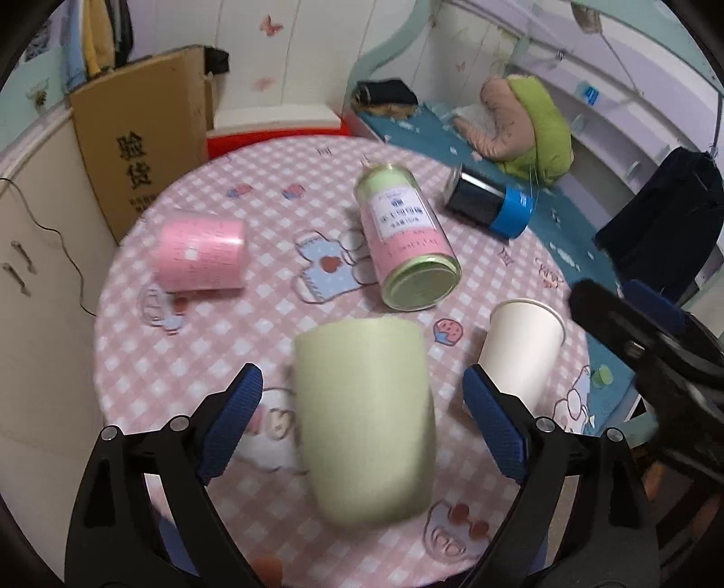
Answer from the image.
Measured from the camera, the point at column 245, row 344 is 19.5 centimetres away.
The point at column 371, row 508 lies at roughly 9.6 centimetres from the camera.
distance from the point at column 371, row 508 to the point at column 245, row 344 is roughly 14.6 centimetres
